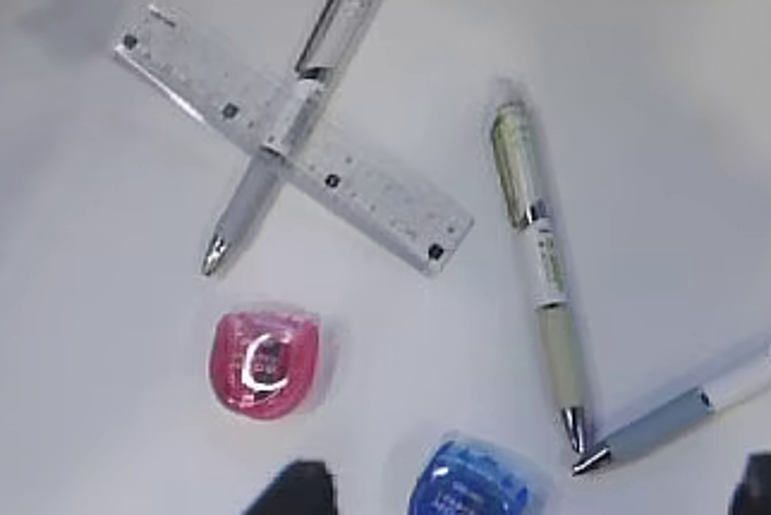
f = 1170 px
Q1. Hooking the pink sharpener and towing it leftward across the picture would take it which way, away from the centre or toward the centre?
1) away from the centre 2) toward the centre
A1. 1

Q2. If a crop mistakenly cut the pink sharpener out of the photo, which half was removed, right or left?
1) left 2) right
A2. 1

